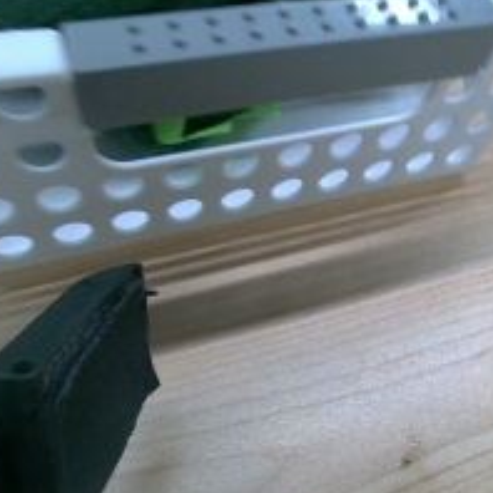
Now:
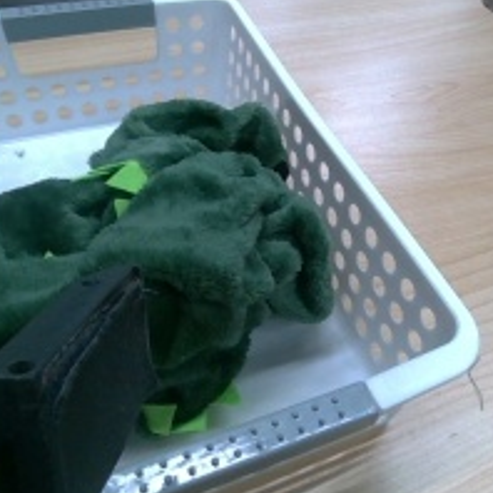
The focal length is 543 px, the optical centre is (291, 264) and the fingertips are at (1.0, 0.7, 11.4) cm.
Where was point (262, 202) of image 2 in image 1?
out of view
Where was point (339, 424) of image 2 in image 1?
[451, 27]
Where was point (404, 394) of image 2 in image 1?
out of view
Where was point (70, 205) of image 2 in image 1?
out of view
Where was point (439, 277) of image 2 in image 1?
out of view
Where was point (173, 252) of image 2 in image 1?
out of view
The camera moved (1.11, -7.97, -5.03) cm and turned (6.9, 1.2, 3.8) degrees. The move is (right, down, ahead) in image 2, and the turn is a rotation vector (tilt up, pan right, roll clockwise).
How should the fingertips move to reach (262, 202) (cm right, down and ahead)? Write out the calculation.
Same point in image 1: out of view, so can't triangulate
Estimated depth ~ 20.5 cm
Right of the camera = (x - centre x) * depth / focal length = (262 - 291) * 20.5 / 543 = -1.1 cm
Down from the camera = (y - centre y) * depth / focal length = (202 - 264) * 20.5 / 543 = -2.3 cm
From the fingertips = (right, down, depth) - fingertips = (-1.1, -2.3, 20.5) - (1.0, 0.7, 11.4) = (-2.1, -3.0, 9.1) cm
If I closed now, would that point be between the fingertips? no
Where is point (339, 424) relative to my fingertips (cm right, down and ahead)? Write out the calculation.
Same point in image 1: (451, 27)
Lens distortion: small
Corrected for the turn = (451, 27) rotated by (-6.9, -1.2, -3.8) degrees = (419, 93)
Parallax in y = 93 - 424 = -331 px
Pixels from centre = 93 - 264 = -171 px
Depth = (focal length * move down - pixels from centre * move ahead) / parallax = (543 * (-7.97) - (-171) * (-5.03)) / (-331) = (-4327.71 - 860.13) / (-331) = -5187.84 / (-331) = 15.7 cm
Right of the camera = (x - centre x) * depth / focal length = (339 - 291) * 15.7 / 543 = 1.4 cm
Down from the camera = (y - centre y) * depth / focal length = (424 - 264) * 15.7 / 543 = 4.6 cm
From the fingertips = (right, down, depth) - fingertips = (1.4, 4.6, 15.7) - (1.0, 0.7, 11.4) = (0.4, 3.9, 4.3) cm
If I closed now, would that point be between the fingertips? no
